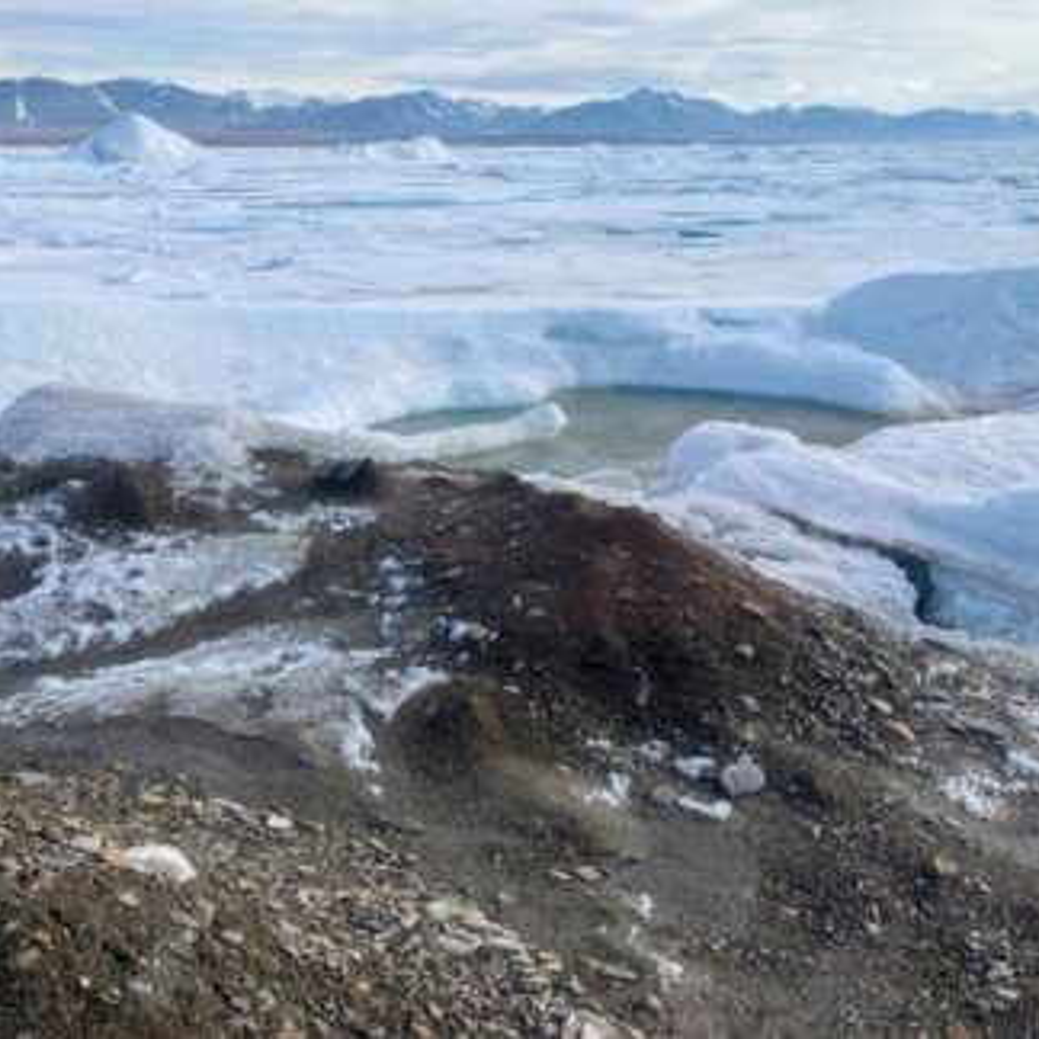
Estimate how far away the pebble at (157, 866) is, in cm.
434.0
